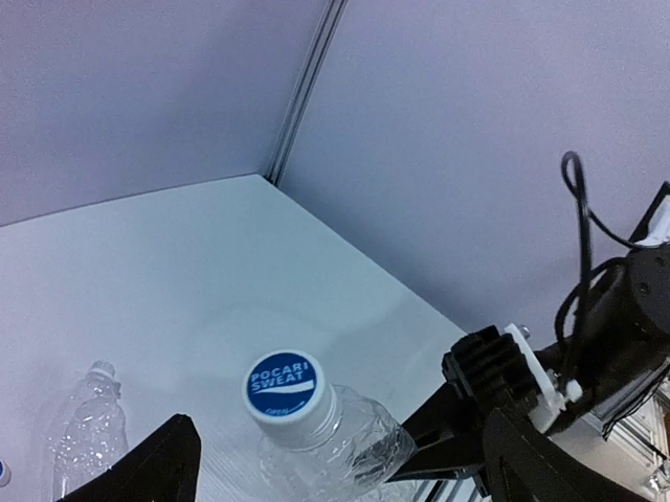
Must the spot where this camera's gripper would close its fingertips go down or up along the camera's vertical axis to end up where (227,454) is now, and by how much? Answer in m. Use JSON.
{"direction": "down", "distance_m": 0.182}

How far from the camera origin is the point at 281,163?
0.920 metres

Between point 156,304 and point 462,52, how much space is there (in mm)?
681

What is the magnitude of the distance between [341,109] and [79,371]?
2.326 ft

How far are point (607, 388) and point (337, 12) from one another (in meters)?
0.836

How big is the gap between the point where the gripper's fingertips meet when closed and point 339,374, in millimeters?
420

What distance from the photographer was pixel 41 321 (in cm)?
37.1

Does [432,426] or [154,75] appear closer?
[432,426]

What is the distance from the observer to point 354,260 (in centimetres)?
74.0

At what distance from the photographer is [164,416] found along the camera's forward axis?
1.153 ft

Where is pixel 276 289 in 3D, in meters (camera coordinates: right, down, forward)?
(-0.085, 0.074, 0.594)

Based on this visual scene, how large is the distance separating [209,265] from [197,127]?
1.003ft

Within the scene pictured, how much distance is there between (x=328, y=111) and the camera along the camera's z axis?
0.790 metres

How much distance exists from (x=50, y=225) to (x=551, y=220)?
0.903 m

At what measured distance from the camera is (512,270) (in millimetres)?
630

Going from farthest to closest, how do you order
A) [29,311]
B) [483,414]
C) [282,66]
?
[282,66]
[29,311]
[483,414]

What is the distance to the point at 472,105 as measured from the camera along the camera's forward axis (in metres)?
0.595

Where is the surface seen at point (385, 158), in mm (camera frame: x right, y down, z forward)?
(123, -183, 736)

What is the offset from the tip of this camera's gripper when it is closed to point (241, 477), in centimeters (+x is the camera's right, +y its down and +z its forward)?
(-9.4, 20.1, 23.3)

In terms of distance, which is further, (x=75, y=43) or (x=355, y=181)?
(x=355, y=181)

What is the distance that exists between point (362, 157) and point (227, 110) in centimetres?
31.4

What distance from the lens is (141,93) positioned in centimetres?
54.5

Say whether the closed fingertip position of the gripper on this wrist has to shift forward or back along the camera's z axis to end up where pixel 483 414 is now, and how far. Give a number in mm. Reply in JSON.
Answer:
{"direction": "forward", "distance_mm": 70}

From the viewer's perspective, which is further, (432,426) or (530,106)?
(530,106)

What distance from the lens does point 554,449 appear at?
63 millimetres

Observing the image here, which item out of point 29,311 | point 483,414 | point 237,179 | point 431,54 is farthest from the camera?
point 237,179

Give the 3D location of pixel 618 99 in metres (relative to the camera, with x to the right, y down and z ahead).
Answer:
(0.489, -0.244, 0.429)
